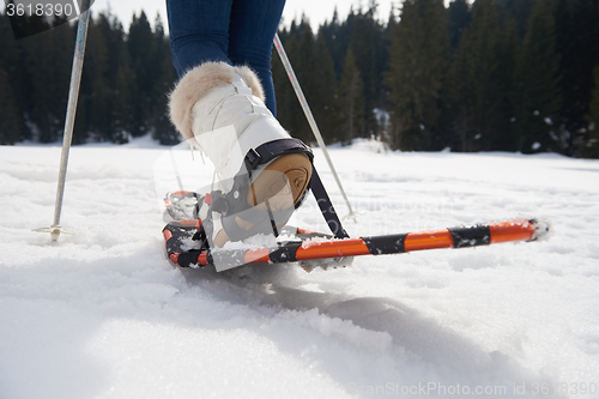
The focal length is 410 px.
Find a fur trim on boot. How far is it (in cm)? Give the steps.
Position in the image: (203, 89)
Opposite edges: (170, 110), (248, 67)
Apparent size = √((248 - 170)² + (110 - 67)²) = 89 px
True size ≈ 13.1 cm
Distance from the camera = focal length × true size / apparent size = 410 × 13.1 / 89 = 60.3 cm
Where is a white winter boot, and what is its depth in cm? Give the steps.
Position in the image: (240, 151)
Opposite edges: (204, 65), (276, 233)
Apparent size = √((276 - 204)² + (233 - 65)²) = 183 px
True size ≈ 24.8 cm
Distance from the camera = focal length × true size / apparent size = 410 × 24.8 / 183 = 55.6 cm
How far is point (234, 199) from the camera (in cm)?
53.3
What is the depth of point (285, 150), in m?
0.496
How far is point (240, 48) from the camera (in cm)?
79.6
